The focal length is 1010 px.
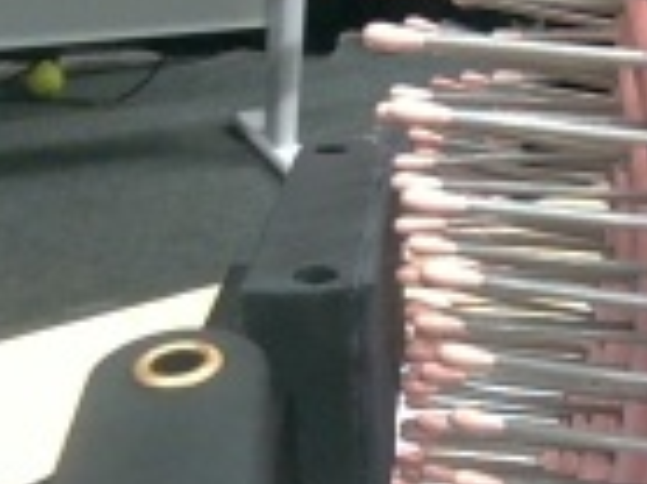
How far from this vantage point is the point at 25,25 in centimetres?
159.0

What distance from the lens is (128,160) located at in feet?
6.028

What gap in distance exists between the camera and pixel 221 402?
0.239 feet

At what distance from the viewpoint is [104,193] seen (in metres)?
1.746

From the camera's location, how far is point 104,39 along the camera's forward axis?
164.9 cm

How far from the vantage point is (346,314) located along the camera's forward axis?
0.082 m

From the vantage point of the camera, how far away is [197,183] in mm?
1802

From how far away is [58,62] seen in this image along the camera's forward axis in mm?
2010

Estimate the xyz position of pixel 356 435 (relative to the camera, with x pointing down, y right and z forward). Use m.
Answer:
(0.016, 0.003, 0.083)

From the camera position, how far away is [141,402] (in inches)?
2.90
